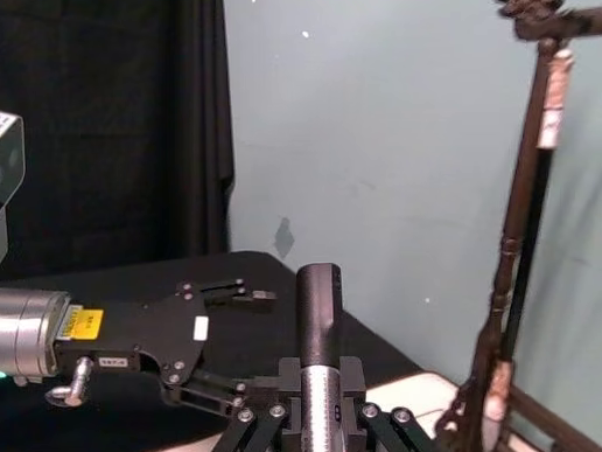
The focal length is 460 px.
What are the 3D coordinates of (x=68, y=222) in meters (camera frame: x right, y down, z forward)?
(-0.413, -0.006, 0.811)

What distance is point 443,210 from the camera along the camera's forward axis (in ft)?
1.586

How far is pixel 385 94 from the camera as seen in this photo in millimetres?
537

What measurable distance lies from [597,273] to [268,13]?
596mm

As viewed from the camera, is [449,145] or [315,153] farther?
[315,153]

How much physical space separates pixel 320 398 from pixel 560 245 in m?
0.328

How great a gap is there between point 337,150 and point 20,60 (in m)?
0.514

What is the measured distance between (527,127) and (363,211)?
0.322m

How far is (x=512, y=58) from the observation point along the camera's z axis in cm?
40.6

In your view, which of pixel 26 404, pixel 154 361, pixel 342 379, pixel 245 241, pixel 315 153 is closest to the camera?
pixel 342 379

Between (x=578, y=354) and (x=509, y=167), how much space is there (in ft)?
0.565

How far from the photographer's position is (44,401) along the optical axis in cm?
40.8

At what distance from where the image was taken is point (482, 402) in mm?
322

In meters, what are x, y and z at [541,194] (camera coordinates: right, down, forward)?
(0.142, -0.019, 0.269)

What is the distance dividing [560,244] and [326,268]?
0.304 metres

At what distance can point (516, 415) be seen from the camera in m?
0.373

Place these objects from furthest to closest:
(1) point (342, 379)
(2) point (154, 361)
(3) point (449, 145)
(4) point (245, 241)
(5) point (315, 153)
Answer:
1. (4) point (245, 241)
2. (5) point (315, 153)
3. (3) point (449, 145)
4. (2) point (154, 361)
5. (1) point (342, 379)

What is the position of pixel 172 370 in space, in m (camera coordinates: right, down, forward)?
(-0.081, 0.091, 0.287)

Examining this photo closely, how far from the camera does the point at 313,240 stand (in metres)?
0.691

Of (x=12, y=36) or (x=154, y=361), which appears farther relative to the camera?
(x=12, y=36)

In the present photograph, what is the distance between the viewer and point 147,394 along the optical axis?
16.55 inches

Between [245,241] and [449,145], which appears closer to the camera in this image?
[449,145]

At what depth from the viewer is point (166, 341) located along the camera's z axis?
30.2 centimetres
